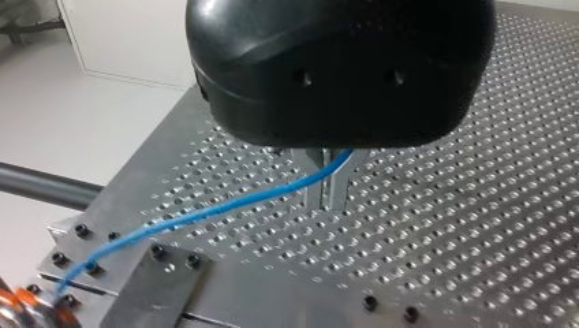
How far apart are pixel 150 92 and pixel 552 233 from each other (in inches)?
63.04

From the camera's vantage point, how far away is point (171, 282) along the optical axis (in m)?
0.314

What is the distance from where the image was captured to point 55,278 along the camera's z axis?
31.7 centimetres

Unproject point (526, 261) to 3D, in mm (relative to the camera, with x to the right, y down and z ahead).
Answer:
(195, 74, 348)

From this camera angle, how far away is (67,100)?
1.633 meters

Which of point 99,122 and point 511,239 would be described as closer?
point 511,239

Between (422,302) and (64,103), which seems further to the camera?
(64,103)

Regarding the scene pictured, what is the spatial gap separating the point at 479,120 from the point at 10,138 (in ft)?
5.121

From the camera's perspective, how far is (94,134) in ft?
4.915

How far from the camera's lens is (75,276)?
31.6 cm

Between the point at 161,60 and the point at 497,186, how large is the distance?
1.467 metres

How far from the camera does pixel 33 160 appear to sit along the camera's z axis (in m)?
1.394

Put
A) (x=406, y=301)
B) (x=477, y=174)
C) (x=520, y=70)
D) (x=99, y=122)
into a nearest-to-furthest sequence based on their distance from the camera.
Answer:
(x=406, y=301), (x=477, y=174), (x=520, y=70), (x=99, y=122)

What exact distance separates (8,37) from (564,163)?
220.7 centimetres

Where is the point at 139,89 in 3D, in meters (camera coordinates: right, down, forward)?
(-0.626, -0.342, 1.704)

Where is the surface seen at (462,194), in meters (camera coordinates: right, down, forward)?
(0.162, 0.021, 0.399)

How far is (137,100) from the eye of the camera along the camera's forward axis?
1.652 metres

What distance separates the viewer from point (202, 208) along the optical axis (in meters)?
0.370

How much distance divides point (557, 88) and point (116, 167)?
1263mm

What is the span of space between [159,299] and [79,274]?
69 millimetres

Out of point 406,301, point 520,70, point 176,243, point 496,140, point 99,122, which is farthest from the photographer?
point 99,122

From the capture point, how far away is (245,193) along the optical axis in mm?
386

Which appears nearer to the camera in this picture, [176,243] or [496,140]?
[176,243]
